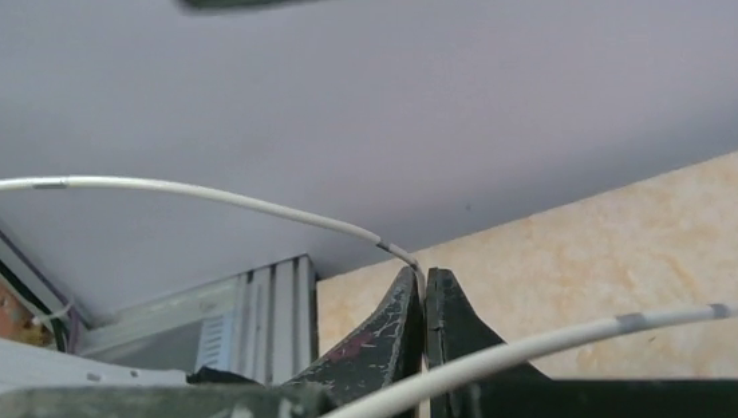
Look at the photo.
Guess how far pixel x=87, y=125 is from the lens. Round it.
62 centimeters.
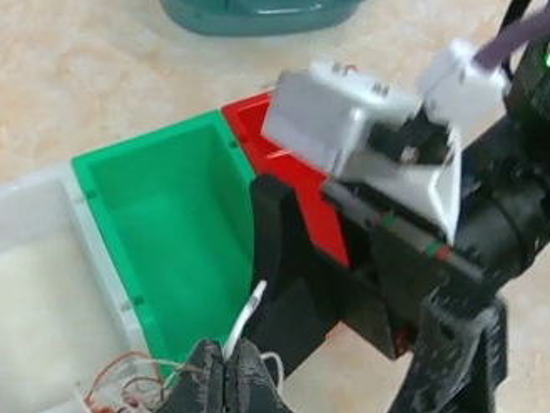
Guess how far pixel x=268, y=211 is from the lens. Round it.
31 centimeters.
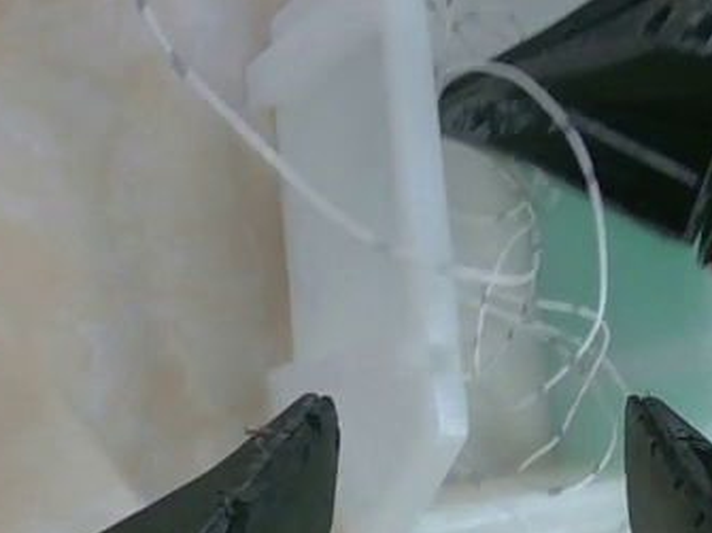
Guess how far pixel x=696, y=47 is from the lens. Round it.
20 centimeters.
